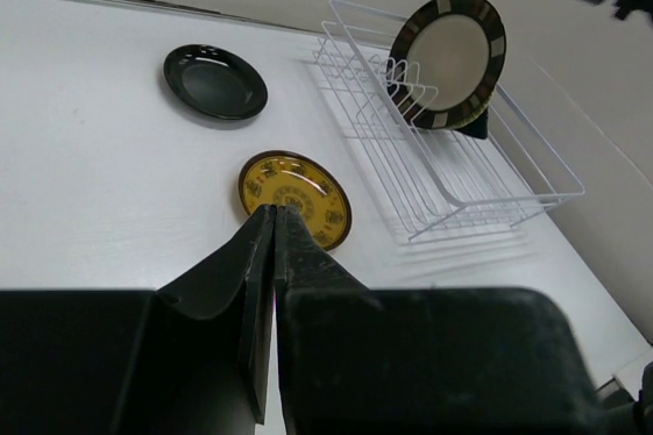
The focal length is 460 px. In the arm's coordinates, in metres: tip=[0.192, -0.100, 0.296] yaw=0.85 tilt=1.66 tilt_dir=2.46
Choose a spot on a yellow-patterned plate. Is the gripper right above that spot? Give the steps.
Yellow-patterned plate: pixel (281, 178)
Going straight down, the gripper lands at: (127, 433)
Error right in the image: about 0.119 m
Error up in the image: about 0.301 m
Image right, in the arm's axes = (cos(yaw), sin(yaw)) = (cos(0.85), sin(0.85)) = (0.660, 0.751)
Image up, in the arm's axes = (-sin(yaw), cos(yaw)) = (-0.751, 0.660)
Move = error right * image right + error up * image up = 0.119 * (0.660, 0.751) + 0.301 * (-0.751, 0.660) = (-0.148, 0.288) m
New position = tip + move = (0.192, -0.100) + (-0.148, 0.288) = (0.044, 0.188) m
Distance to move = sqrt((-0.148)^2 + 0.288^2) = 0.324 m
Lined up (within 0.02 m)? 0.324 >= 0.02, so no
